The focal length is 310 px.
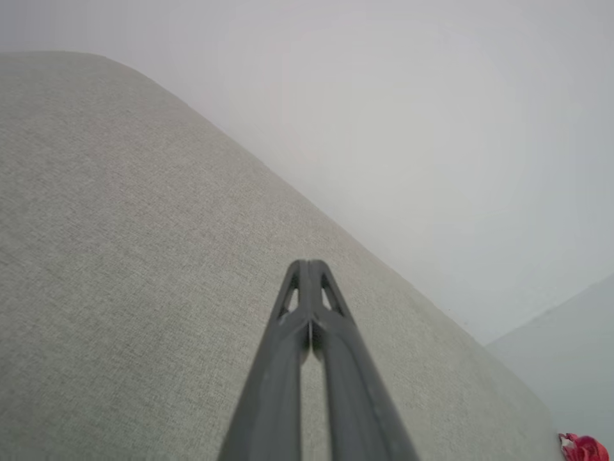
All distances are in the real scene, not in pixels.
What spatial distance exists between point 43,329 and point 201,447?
0.104 m

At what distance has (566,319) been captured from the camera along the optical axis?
78.8 cm

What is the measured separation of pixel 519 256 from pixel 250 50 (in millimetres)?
708

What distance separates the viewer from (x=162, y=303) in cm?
20.4

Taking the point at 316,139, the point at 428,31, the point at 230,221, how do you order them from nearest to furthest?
the point at 230,221
the point at 428,31
the point at 316,139

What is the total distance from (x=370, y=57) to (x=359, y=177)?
0.716 feet

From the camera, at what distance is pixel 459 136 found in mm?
562

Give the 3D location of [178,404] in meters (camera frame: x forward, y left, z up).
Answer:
(0.176, 0.072, -0.098)

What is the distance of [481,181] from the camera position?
0.606 m

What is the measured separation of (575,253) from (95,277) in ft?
2.877

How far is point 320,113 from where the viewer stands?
1.860 ft

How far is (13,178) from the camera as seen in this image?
194 millimetres

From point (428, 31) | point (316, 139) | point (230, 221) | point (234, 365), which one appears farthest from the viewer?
point (316, 139)

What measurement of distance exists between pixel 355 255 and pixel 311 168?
0.882ft

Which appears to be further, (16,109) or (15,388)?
(16,109)

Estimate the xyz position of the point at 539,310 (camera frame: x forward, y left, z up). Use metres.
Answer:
(0.778, -0.592, -0.204)

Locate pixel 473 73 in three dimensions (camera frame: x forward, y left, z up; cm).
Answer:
(50.2, -27.8, 26.3)

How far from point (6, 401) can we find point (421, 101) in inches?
23.87

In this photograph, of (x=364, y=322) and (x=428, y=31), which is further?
(x=428, y=31)

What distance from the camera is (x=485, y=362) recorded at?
451 millimetres

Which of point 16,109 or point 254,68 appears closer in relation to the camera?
point 16,109

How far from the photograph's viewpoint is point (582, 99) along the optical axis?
500mm

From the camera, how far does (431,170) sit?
606 mm
